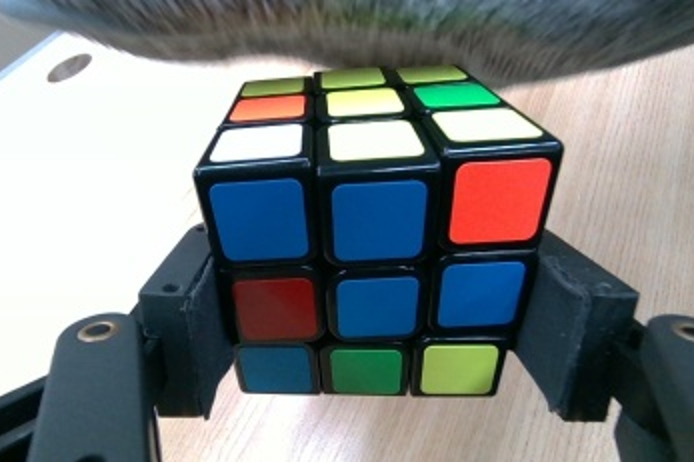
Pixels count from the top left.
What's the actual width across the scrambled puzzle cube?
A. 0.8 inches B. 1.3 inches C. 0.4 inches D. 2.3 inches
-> D.
